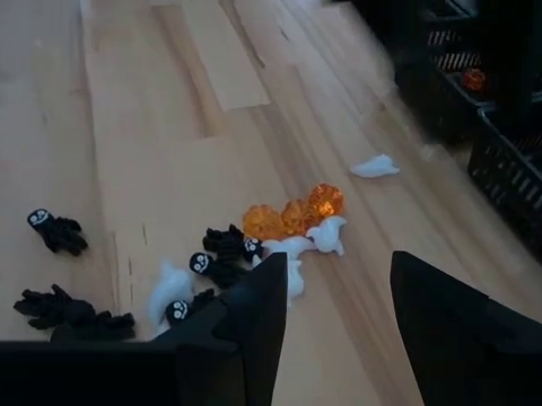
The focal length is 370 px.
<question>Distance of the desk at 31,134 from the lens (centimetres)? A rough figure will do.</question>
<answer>27 cm</answer>
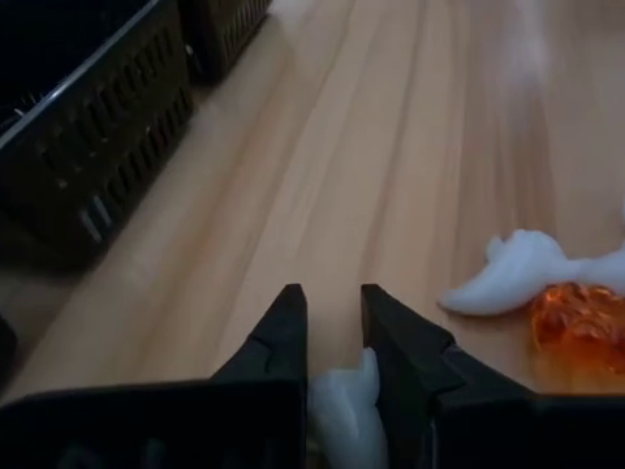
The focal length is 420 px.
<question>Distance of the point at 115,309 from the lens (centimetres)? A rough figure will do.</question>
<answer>12 cm</answer>
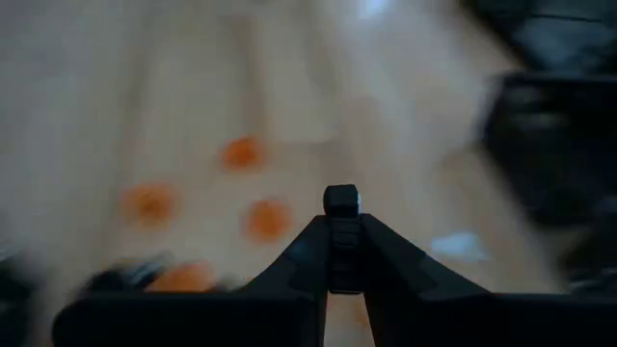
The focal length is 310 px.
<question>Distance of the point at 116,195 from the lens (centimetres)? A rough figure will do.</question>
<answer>18 cm</answer>
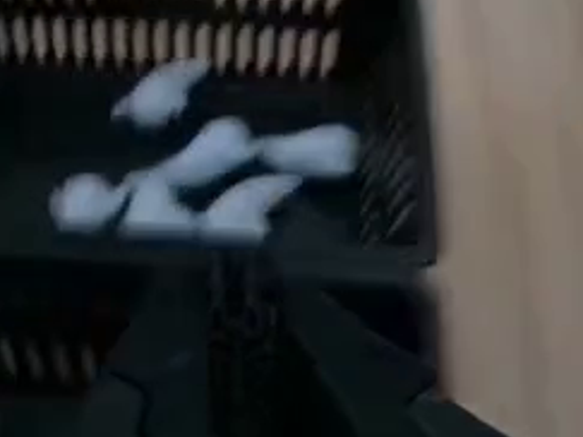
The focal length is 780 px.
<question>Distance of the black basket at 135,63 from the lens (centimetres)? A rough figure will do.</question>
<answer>25 cm</answer>
